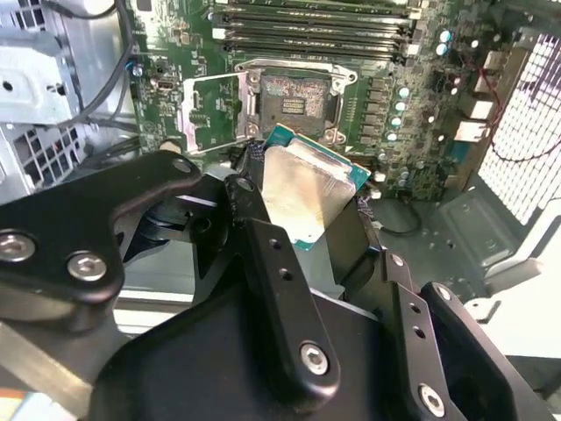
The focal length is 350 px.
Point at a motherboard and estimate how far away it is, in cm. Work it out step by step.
Pixel: (369, 79)
Endpoints: (133, 100), (485, 100)
Size in pixels = 485 − 133 = 352 px
True size ≈ 29.5 cm
Distance from the camera = focal length × true size ÷ size in pixels = 350 × 29.5 ÷ 352 = 29.3 cm
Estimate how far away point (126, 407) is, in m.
0.05
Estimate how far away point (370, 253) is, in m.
0.12
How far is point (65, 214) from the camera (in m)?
0.07
